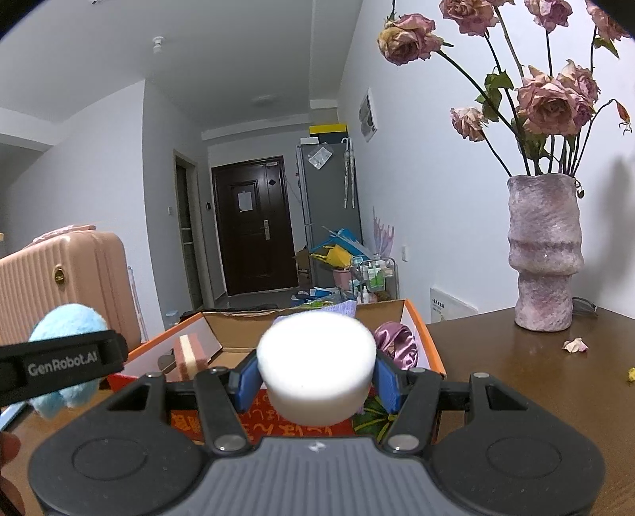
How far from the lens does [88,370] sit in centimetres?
8.5

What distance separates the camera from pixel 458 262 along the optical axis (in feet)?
3.573

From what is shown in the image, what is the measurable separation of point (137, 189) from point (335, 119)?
2.449m

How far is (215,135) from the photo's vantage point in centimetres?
399.7

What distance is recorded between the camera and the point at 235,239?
4.592m

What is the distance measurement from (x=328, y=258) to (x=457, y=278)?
1.586 metres

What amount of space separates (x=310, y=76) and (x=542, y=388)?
3.407 m

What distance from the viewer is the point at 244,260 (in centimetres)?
467.1

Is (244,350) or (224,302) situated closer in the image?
(244,350)

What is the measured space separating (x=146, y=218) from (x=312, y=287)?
1.808 metres

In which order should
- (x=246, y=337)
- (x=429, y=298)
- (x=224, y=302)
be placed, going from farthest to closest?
(x=224, y=302), (x=429, y=298), (x=246, y=337)

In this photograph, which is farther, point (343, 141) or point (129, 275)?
point (343, 141)

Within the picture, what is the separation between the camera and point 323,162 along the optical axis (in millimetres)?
2772

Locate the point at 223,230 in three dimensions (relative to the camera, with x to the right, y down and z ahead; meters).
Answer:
(-1.529, -0.914, 4.545)

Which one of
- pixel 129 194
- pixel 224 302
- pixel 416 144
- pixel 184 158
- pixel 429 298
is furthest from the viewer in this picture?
pixel 224 302

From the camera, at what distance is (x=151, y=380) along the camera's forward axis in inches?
3.18

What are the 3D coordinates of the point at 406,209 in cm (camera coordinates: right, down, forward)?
(50.2, -44.0, 159.3)

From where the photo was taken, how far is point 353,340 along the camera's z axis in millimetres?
131

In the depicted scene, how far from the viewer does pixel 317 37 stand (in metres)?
1.851

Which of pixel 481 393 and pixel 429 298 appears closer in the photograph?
pixel 481 393

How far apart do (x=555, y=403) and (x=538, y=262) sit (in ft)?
0.725

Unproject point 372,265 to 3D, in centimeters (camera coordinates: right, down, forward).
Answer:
(35.4, -13.9, 190.0)

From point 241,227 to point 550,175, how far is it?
4611 millimetres
